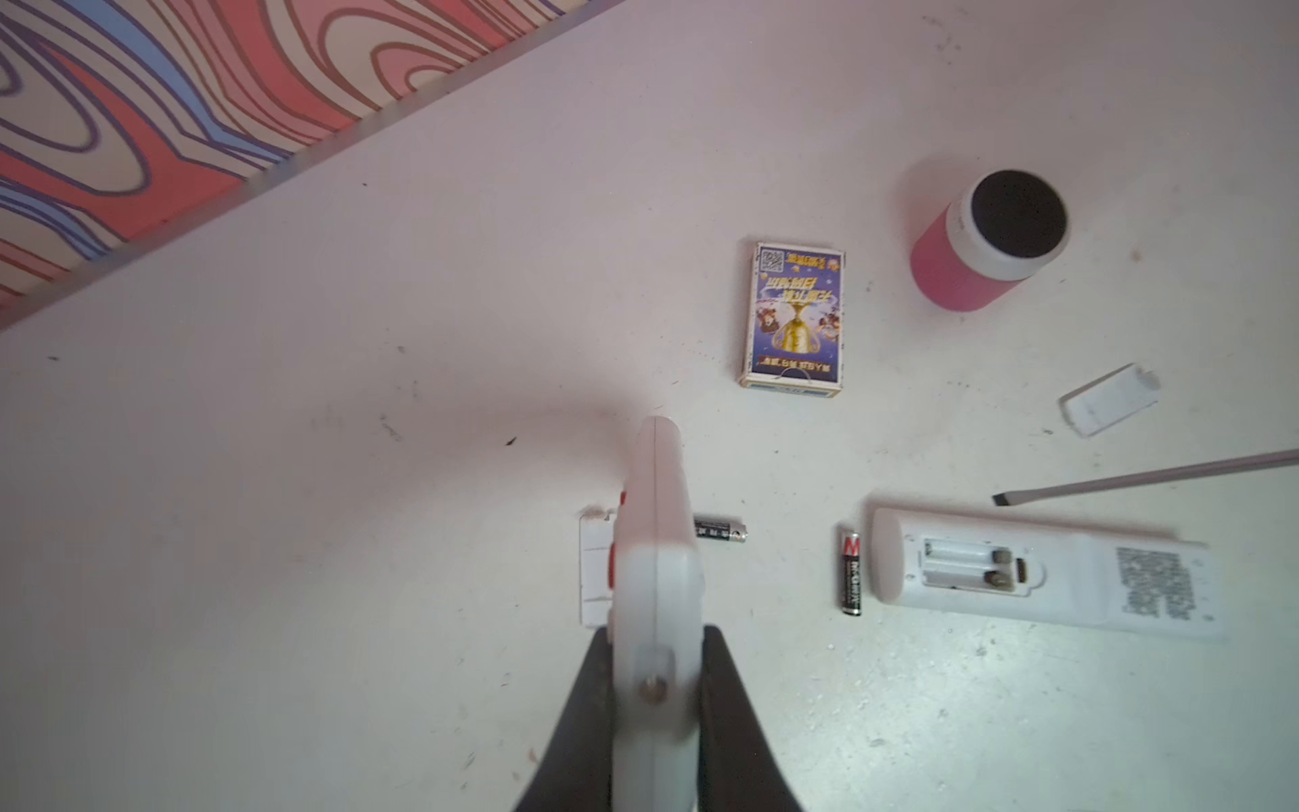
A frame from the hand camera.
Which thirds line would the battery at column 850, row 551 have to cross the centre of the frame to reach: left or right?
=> left
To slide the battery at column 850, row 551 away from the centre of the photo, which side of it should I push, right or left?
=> left
